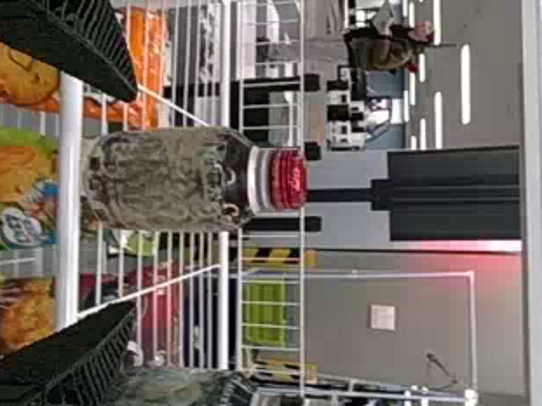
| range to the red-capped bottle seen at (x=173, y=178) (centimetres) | 22 |
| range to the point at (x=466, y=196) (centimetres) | 124 |
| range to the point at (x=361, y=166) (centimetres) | 199 |
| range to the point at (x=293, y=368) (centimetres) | 204 |
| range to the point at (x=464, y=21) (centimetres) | 573 |
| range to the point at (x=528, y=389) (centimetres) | 38 |
